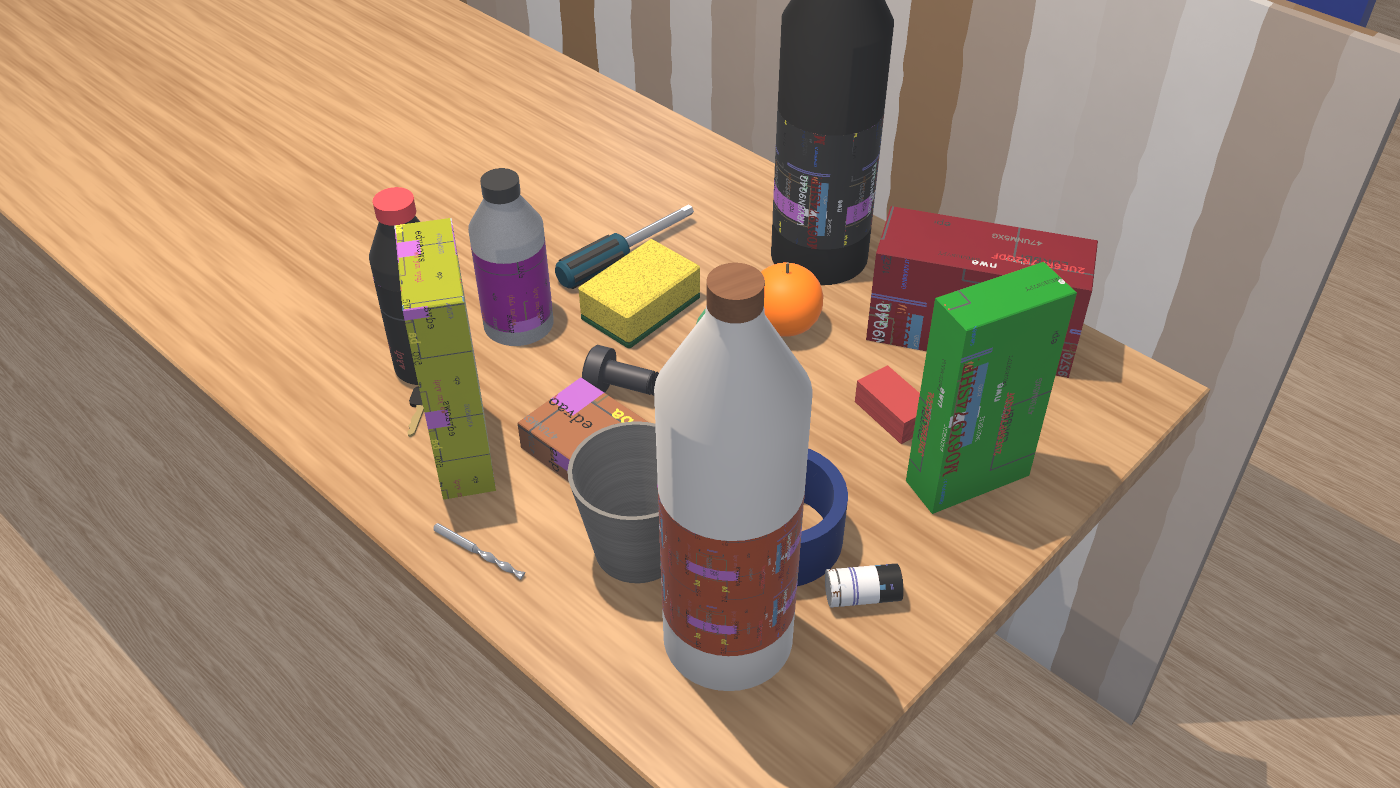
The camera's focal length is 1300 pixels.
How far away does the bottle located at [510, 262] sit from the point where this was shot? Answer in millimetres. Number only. 1034
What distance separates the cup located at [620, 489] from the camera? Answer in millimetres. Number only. 941
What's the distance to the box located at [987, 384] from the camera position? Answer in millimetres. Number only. 885
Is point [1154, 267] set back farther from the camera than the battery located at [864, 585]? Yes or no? yes
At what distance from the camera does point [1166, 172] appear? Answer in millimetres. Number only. 1184
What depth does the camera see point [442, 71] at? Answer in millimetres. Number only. 1411
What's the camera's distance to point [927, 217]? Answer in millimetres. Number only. 1066
